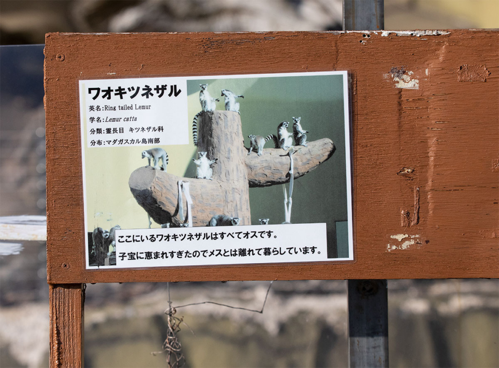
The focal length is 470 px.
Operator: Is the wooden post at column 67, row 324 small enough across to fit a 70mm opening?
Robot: Yep.
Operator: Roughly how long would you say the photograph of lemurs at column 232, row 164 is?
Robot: About 296mm.
